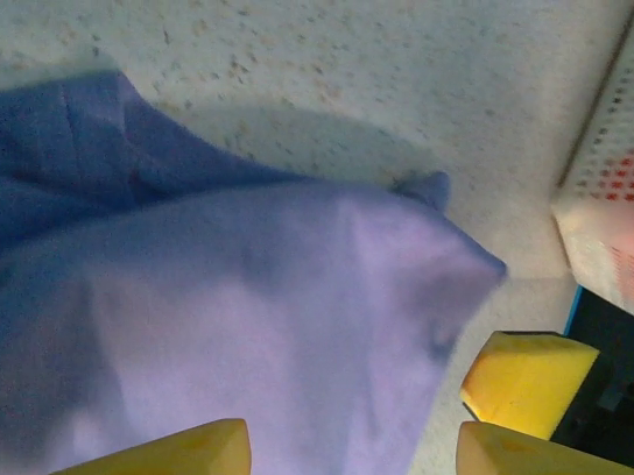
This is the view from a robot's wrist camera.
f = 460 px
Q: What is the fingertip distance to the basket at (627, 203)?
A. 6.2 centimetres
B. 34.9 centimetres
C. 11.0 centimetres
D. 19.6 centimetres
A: B.
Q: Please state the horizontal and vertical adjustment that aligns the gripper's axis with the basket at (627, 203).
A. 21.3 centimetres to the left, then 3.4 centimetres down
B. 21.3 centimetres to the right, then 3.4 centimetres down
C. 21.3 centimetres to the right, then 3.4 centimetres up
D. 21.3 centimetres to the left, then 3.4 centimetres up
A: B.
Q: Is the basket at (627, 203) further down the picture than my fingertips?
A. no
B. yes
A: A.
